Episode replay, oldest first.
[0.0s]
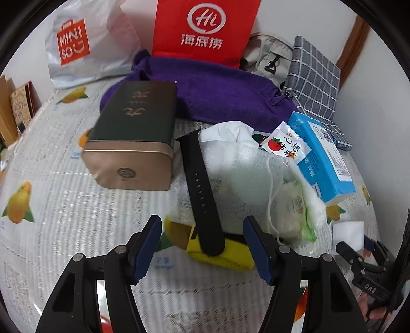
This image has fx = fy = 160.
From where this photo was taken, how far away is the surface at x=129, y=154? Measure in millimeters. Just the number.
109
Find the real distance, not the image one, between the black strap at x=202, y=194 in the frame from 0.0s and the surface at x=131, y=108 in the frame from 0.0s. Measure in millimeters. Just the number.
105
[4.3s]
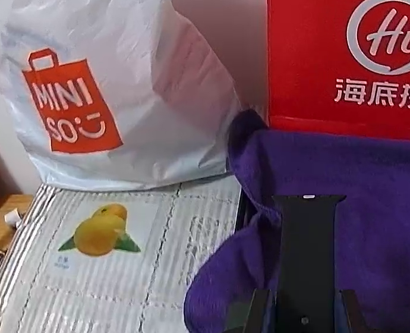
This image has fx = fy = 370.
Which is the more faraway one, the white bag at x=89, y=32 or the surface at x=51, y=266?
surface at x=51, y=266
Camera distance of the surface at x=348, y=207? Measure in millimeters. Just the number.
332
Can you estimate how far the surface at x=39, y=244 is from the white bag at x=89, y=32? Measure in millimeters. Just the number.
223
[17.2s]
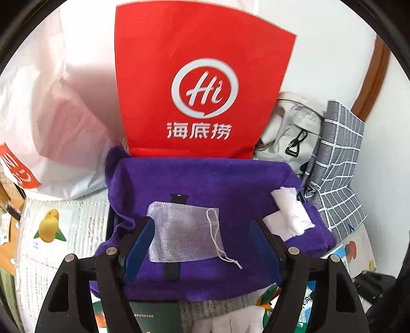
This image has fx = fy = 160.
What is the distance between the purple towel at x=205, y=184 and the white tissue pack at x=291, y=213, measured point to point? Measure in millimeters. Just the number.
154
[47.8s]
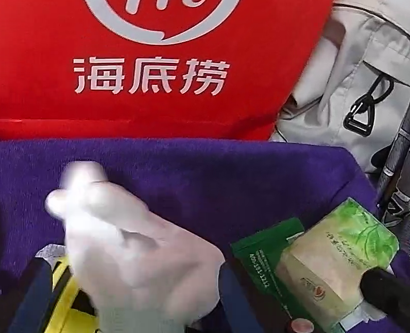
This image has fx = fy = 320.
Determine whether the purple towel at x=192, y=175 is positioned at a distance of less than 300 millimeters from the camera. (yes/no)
Yes
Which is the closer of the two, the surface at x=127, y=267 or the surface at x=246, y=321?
surface at x=246, y=321
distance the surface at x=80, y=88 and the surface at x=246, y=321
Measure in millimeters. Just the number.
159
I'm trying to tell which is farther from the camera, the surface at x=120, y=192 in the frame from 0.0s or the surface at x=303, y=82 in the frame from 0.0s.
surface at x=303, y=82 in the frame from 0.0s
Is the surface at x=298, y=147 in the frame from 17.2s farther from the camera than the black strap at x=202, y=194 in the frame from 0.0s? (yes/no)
Yes
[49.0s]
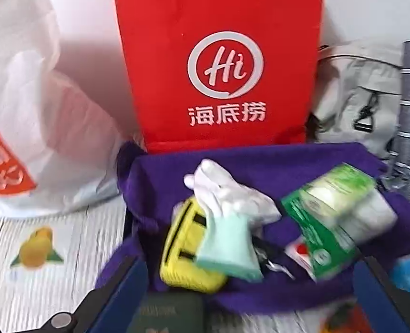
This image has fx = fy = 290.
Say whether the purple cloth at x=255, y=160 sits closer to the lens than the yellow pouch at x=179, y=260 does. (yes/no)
No
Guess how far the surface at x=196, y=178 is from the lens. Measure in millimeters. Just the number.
336
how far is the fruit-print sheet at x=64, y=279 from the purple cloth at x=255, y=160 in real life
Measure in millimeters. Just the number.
294
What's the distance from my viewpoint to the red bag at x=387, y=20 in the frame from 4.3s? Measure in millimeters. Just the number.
277
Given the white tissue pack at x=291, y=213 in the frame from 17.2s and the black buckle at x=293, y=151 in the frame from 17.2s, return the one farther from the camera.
black buckle
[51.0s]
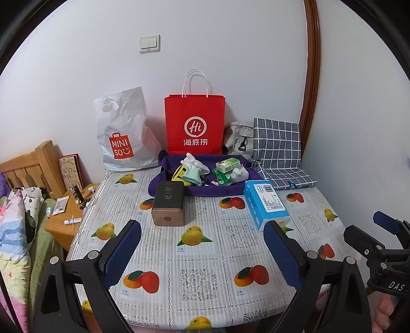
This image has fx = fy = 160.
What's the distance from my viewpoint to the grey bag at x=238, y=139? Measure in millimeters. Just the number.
656
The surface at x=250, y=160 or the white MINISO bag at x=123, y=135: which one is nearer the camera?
white MINISO bag at x=123, y=135
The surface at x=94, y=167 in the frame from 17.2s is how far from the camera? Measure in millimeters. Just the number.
202
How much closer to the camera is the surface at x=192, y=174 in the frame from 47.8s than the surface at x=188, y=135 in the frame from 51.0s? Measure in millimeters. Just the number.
362
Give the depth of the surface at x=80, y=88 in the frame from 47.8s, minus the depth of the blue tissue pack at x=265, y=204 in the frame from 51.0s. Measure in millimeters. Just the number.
-226
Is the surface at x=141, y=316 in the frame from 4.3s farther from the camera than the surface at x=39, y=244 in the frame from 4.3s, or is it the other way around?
surface at x=39, y=244 in the frame from 4.3s
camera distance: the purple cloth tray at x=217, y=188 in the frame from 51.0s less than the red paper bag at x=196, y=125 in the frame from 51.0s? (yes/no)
Yes
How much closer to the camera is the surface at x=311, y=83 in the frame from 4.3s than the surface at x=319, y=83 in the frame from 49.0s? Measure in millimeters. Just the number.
62
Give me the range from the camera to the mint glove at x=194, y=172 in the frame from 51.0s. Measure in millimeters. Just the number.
534
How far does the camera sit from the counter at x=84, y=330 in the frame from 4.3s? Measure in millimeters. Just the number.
281
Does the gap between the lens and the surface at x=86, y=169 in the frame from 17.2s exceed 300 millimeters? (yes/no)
No
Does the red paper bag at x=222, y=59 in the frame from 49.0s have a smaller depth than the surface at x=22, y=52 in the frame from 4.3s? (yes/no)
No
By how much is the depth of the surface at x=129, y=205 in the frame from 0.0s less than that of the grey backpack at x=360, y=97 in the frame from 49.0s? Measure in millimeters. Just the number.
225
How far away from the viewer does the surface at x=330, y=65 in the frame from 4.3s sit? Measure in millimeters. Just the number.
322
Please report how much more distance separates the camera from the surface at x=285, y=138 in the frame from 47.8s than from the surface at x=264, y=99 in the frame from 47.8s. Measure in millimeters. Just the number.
97
